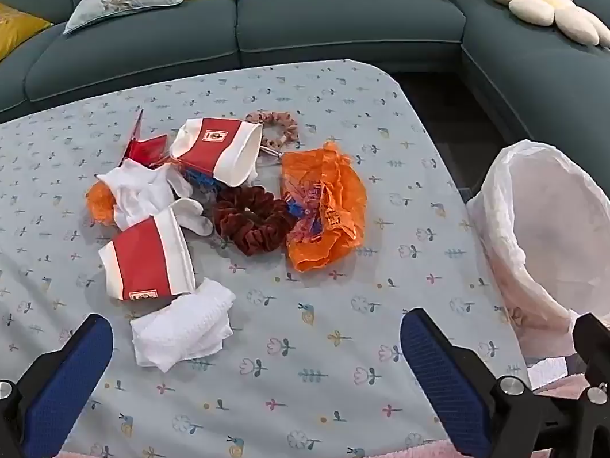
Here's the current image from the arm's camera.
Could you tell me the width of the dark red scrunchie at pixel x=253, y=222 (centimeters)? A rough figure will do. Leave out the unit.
6
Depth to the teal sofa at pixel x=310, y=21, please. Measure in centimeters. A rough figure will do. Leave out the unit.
87
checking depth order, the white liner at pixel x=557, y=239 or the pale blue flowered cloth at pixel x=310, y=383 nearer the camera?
pale blue flowered cloth
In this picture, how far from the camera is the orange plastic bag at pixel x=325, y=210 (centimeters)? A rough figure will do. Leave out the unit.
35
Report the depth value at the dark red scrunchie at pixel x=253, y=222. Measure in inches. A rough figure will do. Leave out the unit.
14
